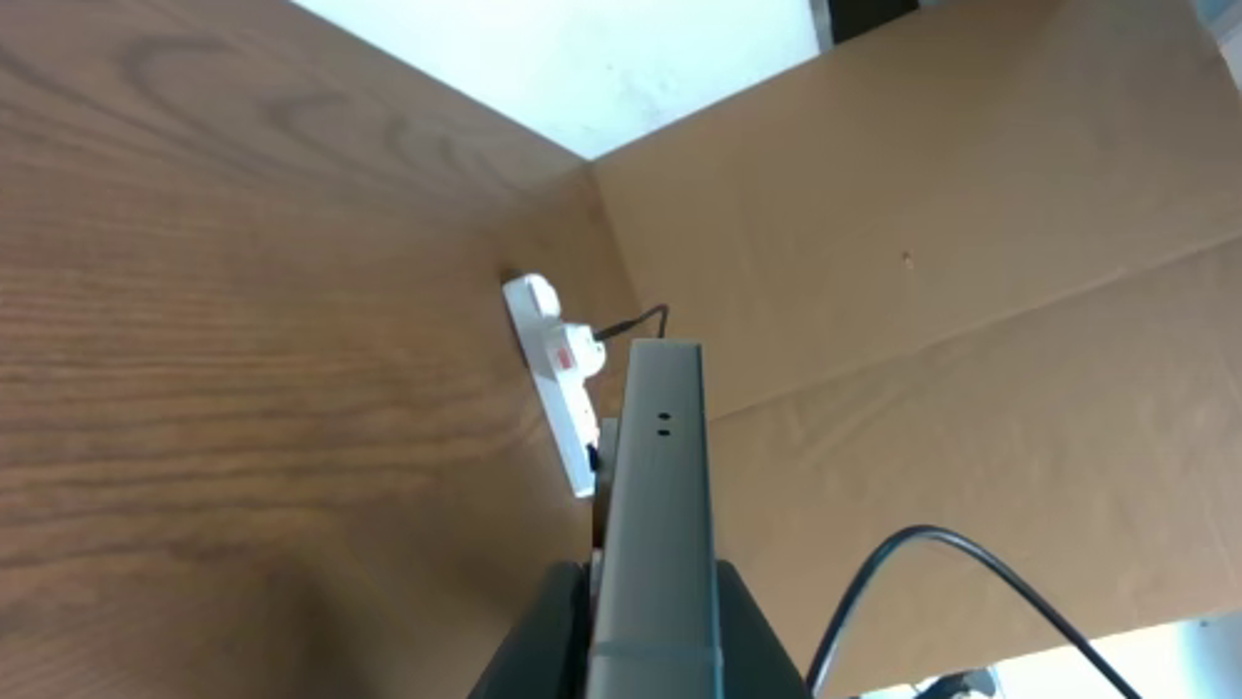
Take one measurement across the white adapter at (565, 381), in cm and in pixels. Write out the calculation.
Real size ≈ 5.4 cm
Edge pixels: (539, 391), (596, 371)
Size in pixels = √((596 − 539)² + (391 − 371)²) = 60 px
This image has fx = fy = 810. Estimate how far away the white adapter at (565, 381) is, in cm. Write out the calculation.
Distance = focal length × real size ÷ size in pixels = 810 × 5.4 ÷ 60 = 72.9 cm
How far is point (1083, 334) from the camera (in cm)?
96.8
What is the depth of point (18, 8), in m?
0.356
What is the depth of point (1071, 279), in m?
0.971
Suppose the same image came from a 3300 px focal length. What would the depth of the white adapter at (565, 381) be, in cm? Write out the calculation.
Distance = focal length × real size ÷ size in pixels = 3300 × 5.4 ÷ 60 = 297.0 cm
